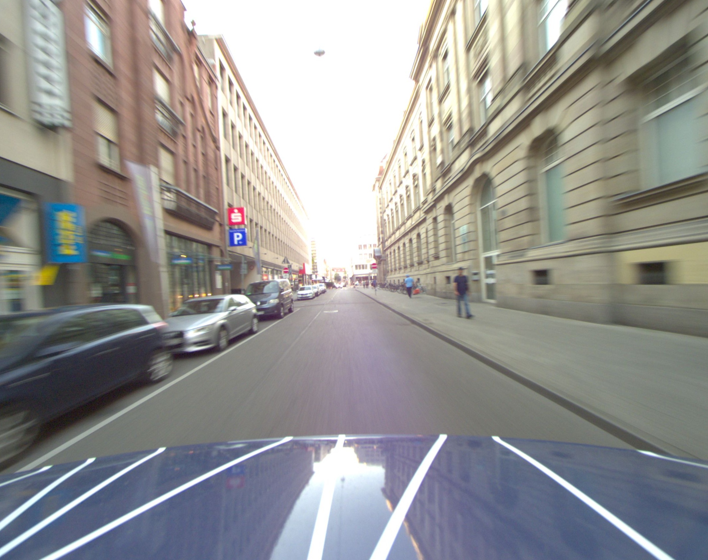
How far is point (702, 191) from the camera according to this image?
19.2ft

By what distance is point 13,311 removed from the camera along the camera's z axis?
7037 millimetres

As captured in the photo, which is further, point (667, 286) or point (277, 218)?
point (277, 218)

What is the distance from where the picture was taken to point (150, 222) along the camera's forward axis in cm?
892

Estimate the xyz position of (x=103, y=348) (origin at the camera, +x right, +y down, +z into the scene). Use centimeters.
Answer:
(-350, 95, 401)

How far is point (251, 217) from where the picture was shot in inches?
1044

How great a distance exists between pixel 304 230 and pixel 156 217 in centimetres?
5828

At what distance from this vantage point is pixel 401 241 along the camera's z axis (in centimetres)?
3734

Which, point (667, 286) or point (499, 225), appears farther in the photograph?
point (499, 225)

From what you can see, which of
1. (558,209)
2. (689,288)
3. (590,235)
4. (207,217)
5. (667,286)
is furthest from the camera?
(207,217)

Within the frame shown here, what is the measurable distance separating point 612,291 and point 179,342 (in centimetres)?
1017

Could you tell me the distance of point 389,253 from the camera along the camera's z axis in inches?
1856

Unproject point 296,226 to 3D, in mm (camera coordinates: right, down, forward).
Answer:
(-10624, -9740, 54506)

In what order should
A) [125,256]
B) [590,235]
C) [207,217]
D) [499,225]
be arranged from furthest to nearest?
[207,217] > [499,225] > [125,256] > [590,235]

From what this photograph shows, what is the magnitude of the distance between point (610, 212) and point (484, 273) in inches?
302

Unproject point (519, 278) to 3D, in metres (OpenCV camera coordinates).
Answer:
(5.84, -0.05, 10.91)

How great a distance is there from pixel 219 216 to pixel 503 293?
17.3 m

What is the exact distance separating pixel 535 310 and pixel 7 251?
1489 cm

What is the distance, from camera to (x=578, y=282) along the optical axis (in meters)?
8.24

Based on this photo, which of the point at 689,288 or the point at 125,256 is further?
the point at 125,256

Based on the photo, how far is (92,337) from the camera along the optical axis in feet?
13.5

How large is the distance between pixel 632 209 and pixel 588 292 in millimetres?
2094

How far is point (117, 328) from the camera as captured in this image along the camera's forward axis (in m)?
4.47
